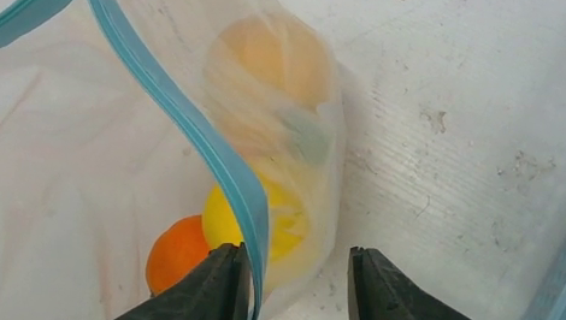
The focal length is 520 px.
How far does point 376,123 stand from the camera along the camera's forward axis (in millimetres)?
376

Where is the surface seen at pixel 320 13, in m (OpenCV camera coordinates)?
(0.029, -0.109, 0.398)

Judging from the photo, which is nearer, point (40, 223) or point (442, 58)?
point (442, 58)

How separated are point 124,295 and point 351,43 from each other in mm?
258

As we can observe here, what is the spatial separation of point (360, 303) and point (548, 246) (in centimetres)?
26.9

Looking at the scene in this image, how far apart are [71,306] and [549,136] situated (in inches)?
14.88

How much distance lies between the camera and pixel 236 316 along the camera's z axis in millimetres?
129

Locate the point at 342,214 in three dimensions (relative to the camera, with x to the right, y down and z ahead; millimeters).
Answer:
(43, 39, 371)

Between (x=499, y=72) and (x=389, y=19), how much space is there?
3.42 inches

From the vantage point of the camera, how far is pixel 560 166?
0.340 metres

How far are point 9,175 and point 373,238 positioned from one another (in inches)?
12.10

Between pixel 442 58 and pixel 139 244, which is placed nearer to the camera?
pixel 442 58

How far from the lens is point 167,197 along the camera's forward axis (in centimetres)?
40.7

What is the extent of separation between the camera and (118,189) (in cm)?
41.8

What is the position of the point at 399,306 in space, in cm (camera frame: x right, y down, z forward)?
(2.1, 2.6, 9.2)

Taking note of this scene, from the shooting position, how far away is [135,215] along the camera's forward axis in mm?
412

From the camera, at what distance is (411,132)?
368 millimetres

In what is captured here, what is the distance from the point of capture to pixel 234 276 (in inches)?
4.94

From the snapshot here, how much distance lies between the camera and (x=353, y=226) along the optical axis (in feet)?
1.208

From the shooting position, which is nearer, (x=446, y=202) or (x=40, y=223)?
(x=446, y=202)

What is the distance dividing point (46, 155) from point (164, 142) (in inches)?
4.17

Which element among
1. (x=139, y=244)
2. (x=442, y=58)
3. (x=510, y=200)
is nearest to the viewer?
(x=510, y=200)

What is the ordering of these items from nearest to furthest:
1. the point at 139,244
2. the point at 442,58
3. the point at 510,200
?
the point at 510,200 < the point at 442,58 < the point at 139,244
